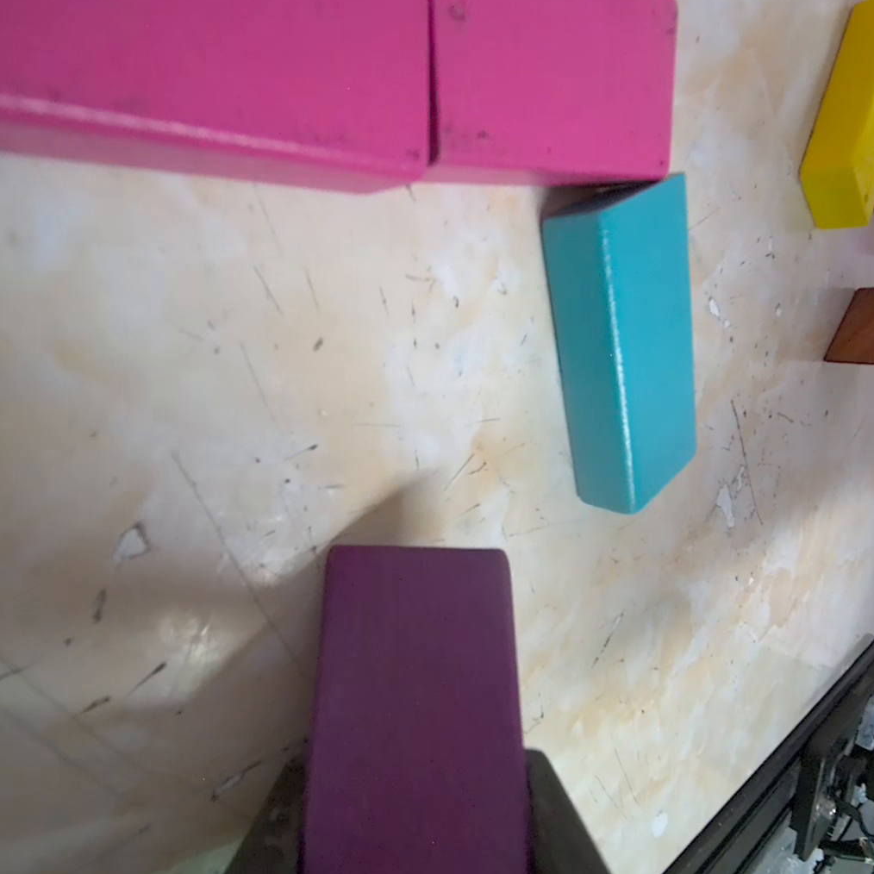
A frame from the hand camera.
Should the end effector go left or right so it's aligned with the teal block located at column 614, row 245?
right

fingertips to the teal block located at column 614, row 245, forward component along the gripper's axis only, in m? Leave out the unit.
0.047

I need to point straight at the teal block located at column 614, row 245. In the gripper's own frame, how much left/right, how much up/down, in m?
right by 0.038, up by 0.074

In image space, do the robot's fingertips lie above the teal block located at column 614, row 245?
no

